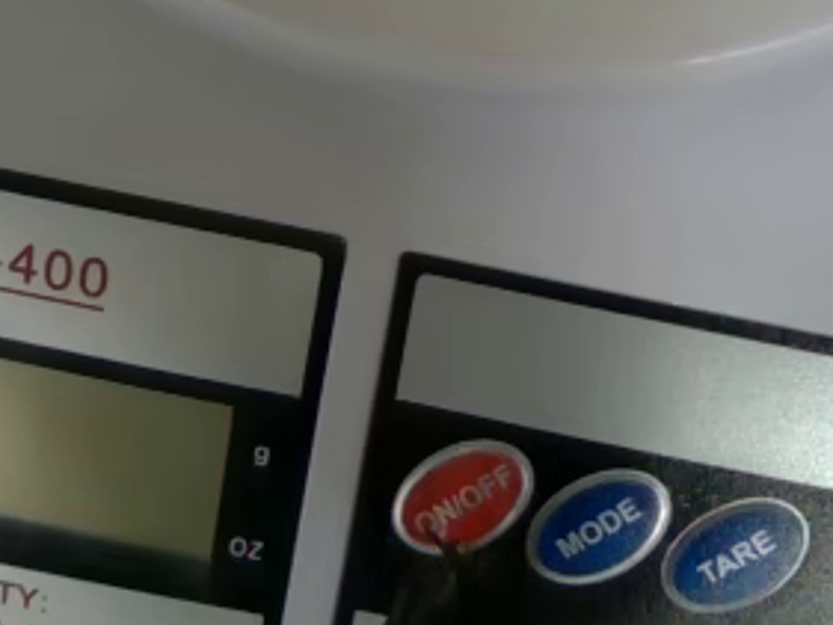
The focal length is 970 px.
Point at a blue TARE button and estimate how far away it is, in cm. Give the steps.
Location: (736, 552)
Edges: (669, 589), (804, 521)
Size in the image = √((804 - 669)² + (589 - 521)²) = 151 px
Real size ≈ 1.6 cm
Distance from the camera = focal length × real size / size in the image = 970 × 1.6 / 151 = 10.3 cm
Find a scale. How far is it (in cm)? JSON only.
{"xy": [149, 318], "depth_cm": 9.8}
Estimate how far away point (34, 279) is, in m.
0.098
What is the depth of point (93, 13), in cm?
9.4
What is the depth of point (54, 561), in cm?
10.3
